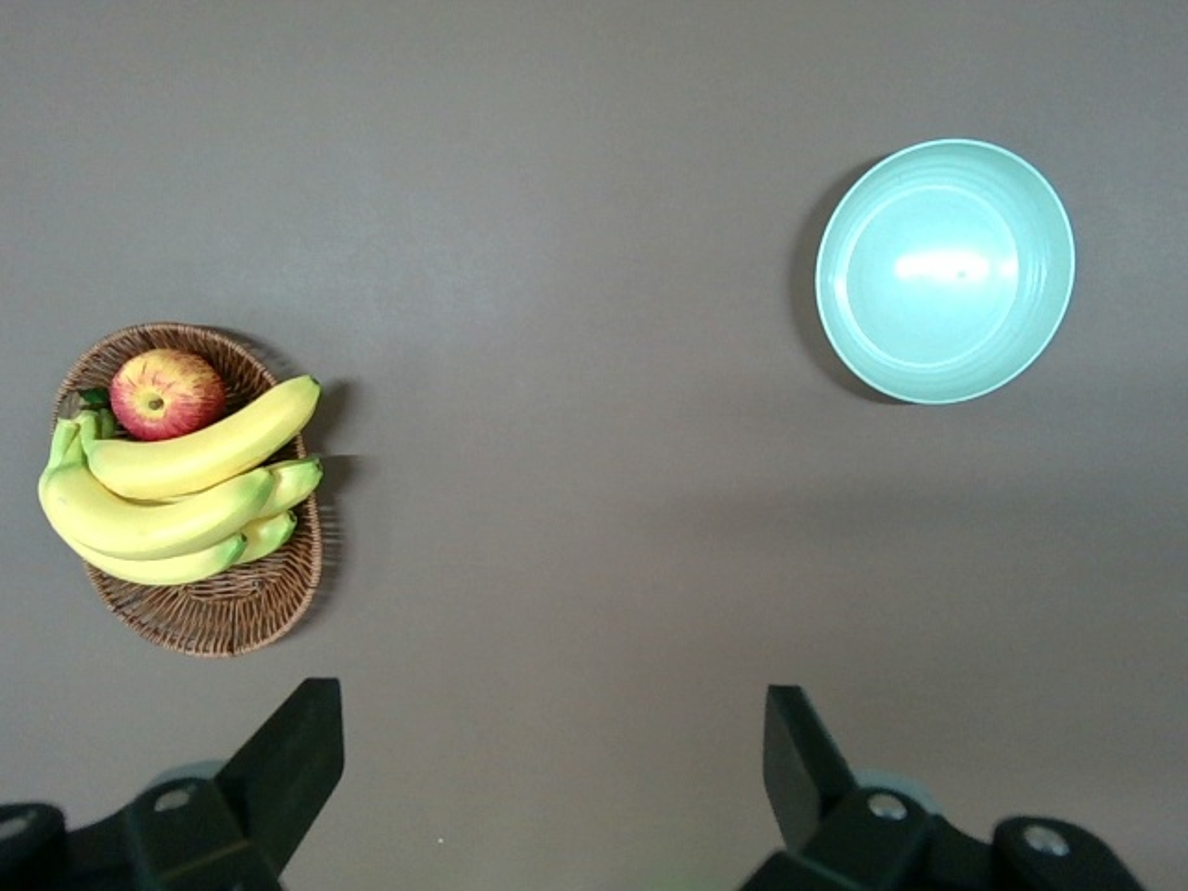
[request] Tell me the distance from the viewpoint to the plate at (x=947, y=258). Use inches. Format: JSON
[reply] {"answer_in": 22.3}
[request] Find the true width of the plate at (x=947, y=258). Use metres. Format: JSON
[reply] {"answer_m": 0.194}
